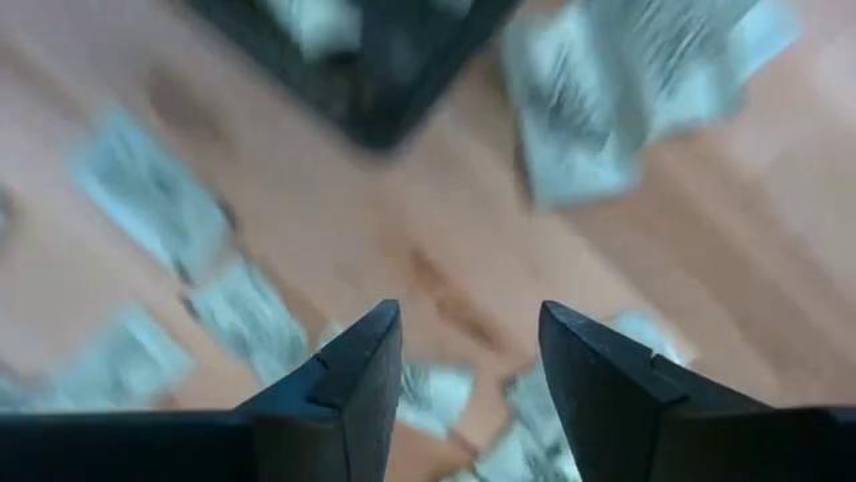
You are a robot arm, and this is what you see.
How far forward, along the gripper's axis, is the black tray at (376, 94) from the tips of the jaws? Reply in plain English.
The forward distance from the fingertips along the gripper's pointing direction to the black tray at (376, 94) is 6.1 cm.
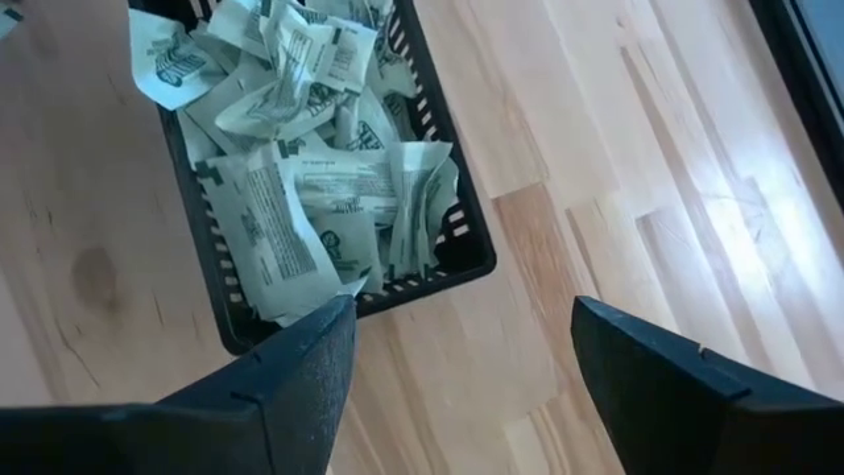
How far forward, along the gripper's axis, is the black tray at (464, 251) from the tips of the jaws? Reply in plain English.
The forward distance from the fingertips along the gripper's pointing direction to the black tray at (464, 251) is 8.2 cm.
